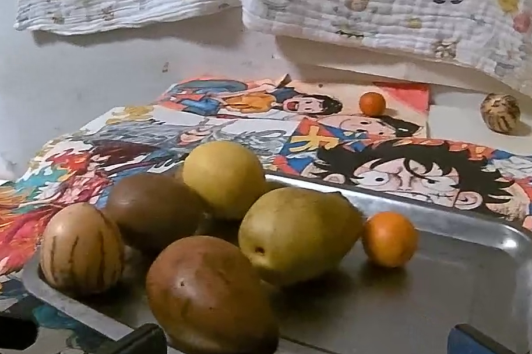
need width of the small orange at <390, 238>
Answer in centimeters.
3.3
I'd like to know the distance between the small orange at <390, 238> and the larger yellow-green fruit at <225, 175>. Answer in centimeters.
11.7
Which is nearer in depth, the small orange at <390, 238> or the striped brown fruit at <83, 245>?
striped brown fruit
